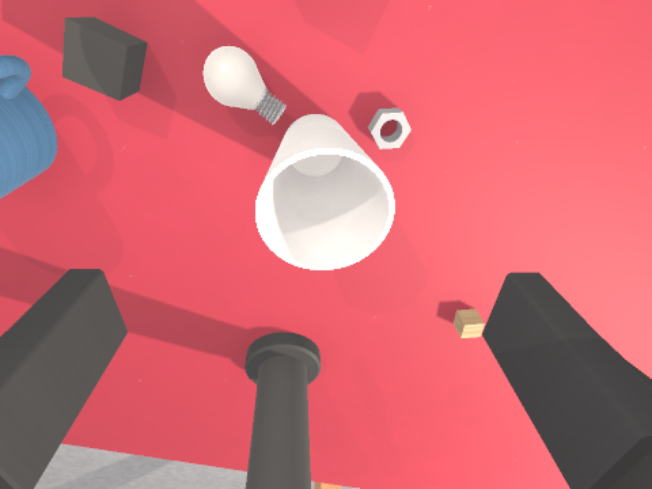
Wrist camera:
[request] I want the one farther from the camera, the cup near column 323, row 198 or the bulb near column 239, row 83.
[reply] the cup
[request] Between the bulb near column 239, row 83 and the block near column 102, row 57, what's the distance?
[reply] around 0.079 m
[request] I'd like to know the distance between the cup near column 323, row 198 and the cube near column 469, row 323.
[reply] around 0.229 m
